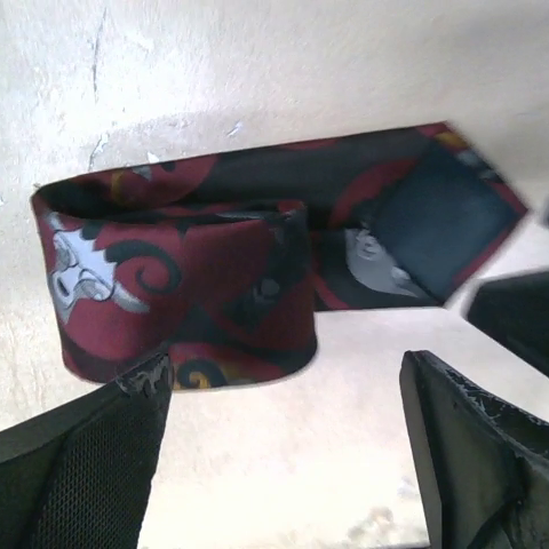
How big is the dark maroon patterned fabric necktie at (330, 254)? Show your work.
True size ≈ 18.4 cm
Opposite edges: (51, 296), (514, 227)
Apparent size = sqrt((514 - 51)^2 + (296 - 227)^2) = 468 px
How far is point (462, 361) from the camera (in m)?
0.238
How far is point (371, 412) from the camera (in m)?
0.247
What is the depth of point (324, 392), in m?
0.242
